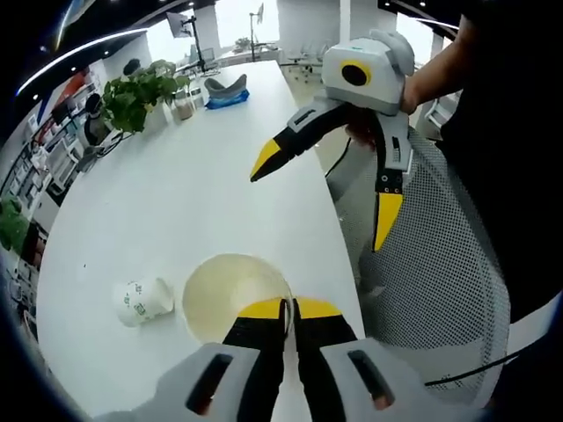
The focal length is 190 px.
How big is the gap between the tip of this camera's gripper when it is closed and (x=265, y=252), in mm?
154

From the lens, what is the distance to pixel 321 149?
1.815 m

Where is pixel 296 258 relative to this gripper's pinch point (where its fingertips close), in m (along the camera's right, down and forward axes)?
(0.019, 0.021, 0.143)

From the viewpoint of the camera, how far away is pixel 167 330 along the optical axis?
19.5 cm

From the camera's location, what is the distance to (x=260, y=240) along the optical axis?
28.7 cm

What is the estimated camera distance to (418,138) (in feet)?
0.641

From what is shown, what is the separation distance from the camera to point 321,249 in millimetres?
275

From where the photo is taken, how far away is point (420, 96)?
175 millimetres

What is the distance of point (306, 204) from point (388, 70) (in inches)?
9.87

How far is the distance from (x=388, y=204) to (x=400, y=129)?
0.077 metres

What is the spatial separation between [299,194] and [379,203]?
0.210m

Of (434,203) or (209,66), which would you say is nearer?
(434,203)

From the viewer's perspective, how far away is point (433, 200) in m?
0.187

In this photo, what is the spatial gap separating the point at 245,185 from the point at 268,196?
0.181 ft

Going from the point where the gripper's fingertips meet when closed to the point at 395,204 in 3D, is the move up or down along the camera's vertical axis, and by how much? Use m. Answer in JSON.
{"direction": "up", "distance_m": 0.055}

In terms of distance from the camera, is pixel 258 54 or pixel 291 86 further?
pixel 291 86

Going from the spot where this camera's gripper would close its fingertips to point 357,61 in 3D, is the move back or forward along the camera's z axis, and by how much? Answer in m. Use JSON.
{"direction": "back", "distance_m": 0.018}

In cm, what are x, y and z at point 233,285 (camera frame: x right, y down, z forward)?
(-3.5, 5.1, 11.6)

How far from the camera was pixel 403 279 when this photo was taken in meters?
0.213

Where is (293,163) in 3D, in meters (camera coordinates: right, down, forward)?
(0.016, -0.102, 0.392)

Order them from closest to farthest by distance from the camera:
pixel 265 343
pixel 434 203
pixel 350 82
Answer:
pixel 265 343 → pixel 350 82 → pixel 434 203

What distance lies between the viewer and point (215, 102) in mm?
597

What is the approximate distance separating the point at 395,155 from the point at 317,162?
0.260 m

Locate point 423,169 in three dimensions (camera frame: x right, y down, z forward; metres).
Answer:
(0.189, -0.056, 0.199)

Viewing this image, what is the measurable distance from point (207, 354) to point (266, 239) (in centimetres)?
24.1

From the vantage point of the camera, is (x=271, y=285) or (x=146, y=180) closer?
(x=271, y=285)

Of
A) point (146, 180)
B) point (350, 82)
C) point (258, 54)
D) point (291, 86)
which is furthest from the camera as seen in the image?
point (291, 86)
